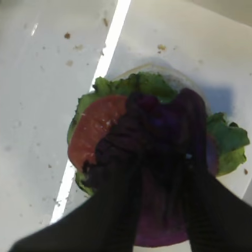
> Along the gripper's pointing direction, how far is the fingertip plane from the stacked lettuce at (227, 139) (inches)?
It's 1.1 inches.
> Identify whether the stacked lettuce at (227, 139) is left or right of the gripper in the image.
The answer is right.
